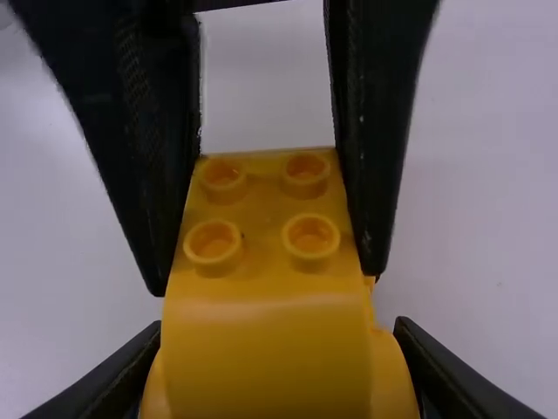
[request] Give the depth of the yellow block located at <266, 349> relative to the camera. Report lengths in millimetres. Leave out the unit.
[reply] 60
[request] Is the camera more than 500 millimetres away from pixel <329, 84>?
[reply] No
[request] Of pixel <446, 242> and pixel <351, 353>, which is a longer way from the camera?
[reply] pixel <446, 242>
[request] Which one is less deep in the scene, pixel <275, 14> or pixel <60, 13>?
[reply] pixel <60, 13>
